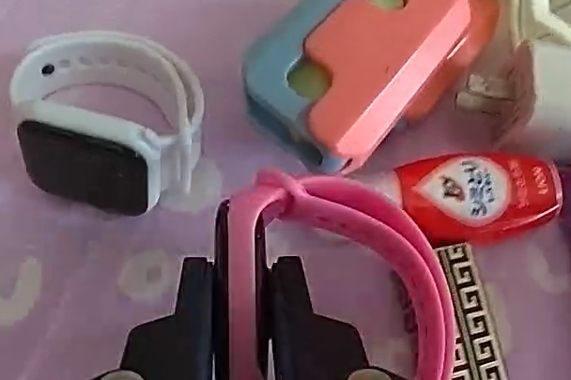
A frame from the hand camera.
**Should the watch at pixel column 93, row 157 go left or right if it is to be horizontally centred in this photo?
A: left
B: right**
B: right

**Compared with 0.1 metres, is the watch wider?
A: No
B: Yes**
A: No

